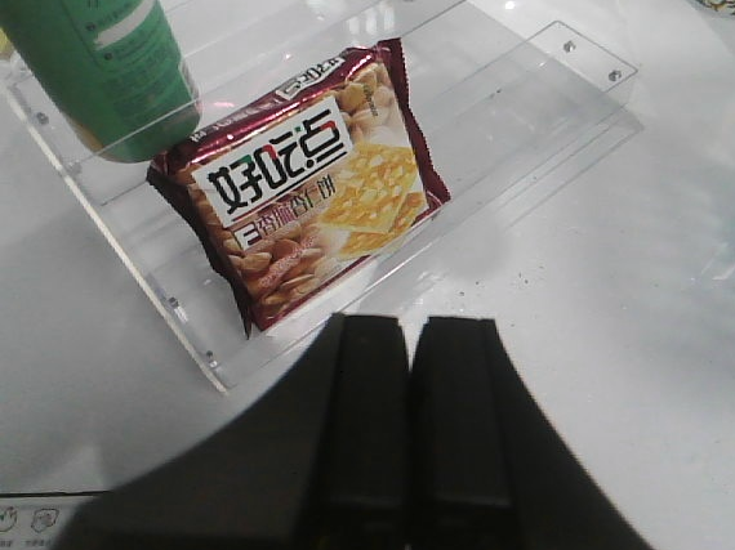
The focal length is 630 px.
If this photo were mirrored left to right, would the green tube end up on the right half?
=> yes
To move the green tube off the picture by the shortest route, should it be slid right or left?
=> left
